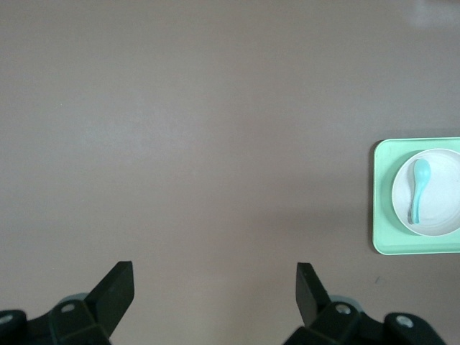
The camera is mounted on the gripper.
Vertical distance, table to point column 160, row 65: 0.00 m
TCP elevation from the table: 0.47 m
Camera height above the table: 0.63 m
